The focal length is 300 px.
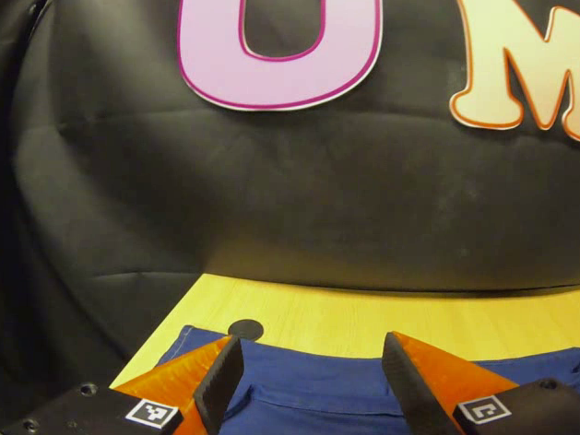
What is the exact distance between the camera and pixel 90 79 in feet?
1.289

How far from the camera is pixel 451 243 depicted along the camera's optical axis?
0.416 metres

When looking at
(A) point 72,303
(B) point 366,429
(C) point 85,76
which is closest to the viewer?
(B) point 366,429

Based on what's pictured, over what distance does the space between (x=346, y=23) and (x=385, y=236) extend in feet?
1.148

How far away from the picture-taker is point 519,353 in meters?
0.290

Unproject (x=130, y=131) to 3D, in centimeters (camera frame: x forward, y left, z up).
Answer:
(43.7, 27.8, 16.7)

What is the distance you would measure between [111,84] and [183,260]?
1.348ft

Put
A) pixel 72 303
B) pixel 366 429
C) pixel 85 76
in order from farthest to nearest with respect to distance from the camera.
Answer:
pixel 72 303, pixel 85 76, pixel 366 429

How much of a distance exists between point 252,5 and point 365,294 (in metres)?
0.538

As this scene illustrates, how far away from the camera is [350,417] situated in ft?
0.810

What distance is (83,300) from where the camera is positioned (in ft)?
1.954

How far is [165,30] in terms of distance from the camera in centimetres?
33.3

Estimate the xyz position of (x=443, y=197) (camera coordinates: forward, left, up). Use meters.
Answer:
(0.381, -0.218, 0.033)

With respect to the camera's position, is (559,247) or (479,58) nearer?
(479,58)

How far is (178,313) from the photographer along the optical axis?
44.8 cm

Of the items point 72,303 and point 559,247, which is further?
point 72,303

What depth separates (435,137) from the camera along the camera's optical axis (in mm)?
341

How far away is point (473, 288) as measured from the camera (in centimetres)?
45.0

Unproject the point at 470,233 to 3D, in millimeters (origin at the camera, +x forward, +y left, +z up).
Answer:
(398, -281, -29)

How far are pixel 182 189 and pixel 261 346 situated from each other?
0.311 m

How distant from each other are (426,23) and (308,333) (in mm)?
514

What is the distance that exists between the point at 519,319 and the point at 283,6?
2.116ft

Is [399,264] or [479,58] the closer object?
[479,58]
